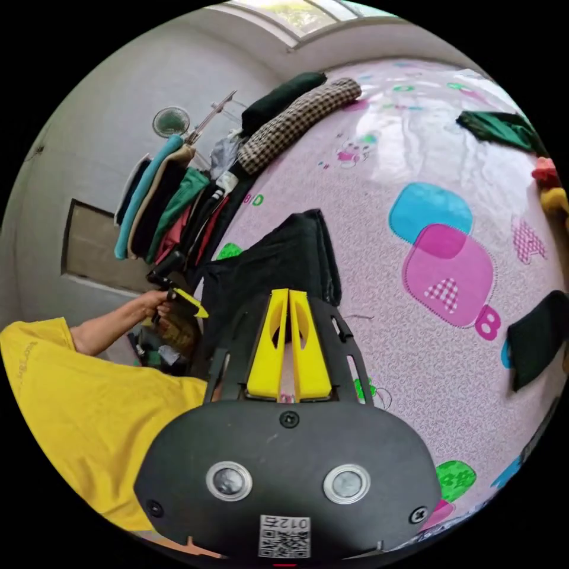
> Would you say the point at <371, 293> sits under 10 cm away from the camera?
No
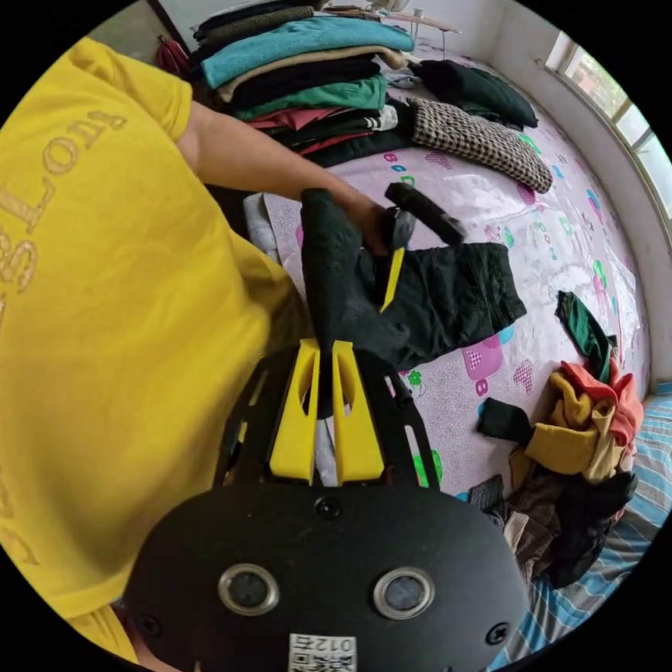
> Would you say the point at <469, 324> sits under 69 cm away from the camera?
Yes
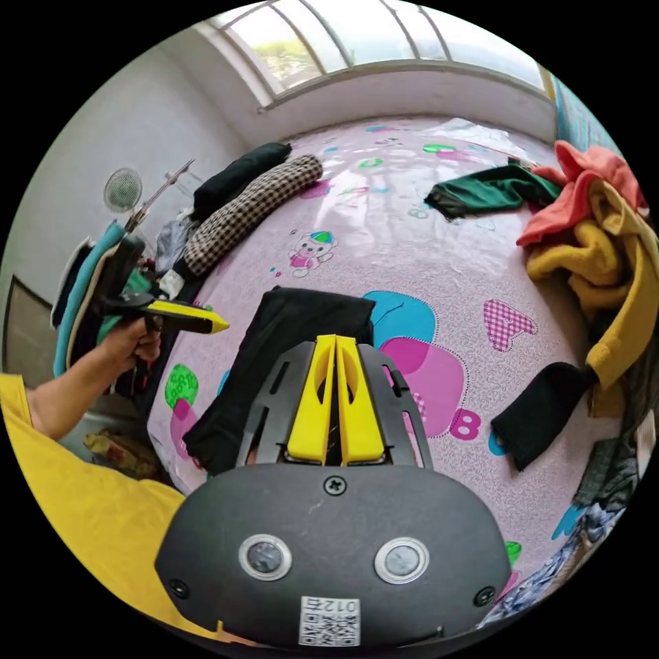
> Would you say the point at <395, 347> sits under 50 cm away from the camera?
Yes
